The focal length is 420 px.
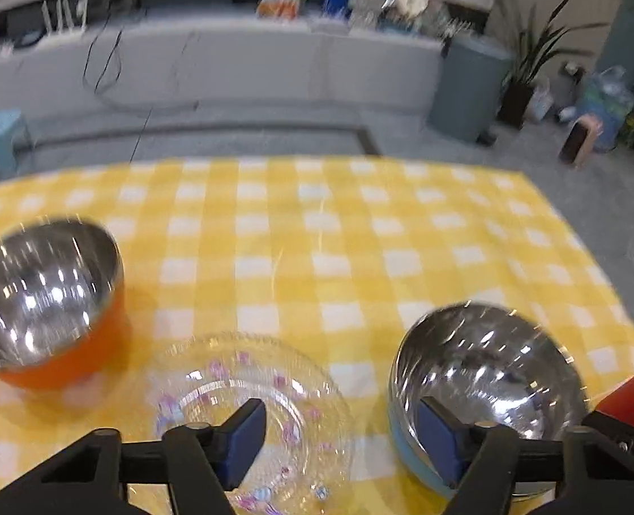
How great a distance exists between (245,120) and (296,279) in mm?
1220

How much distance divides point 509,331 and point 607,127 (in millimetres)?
2197

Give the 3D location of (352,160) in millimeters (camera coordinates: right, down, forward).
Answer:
(44, -123, 524)

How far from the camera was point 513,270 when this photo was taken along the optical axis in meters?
0.411

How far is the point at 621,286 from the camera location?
1.066m

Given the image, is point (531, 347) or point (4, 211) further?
point (4, 211)

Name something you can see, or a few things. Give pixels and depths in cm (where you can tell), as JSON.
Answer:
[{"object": "yellow checked tablecloth", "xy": [338, 245], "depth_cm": 40.3}, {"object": "clear glass plate", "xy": [305, 442]}, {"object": "orange-sided steel bowl", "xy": [37, 301], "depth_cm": 27.2}]

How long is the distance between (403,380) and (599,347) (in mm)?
264

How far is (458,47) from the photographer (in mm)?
1362

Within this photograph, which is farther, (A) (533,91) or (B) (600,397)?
(A) (533,91)

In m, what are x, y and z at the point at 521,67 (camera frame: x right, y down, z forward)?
(0.920, -0.910, 1.663)

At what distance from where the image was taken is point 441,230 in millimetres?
440

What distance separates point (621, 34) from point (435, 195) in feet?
7.380

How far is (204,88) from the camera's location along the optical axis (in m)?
1.484

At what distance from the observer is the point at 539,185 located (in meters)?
1.404

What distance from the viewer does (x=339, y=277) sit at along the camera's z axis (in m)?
0.375

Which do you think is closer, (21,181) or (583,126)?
(21,181)

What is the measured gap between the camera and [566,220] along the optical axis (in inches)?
49.77
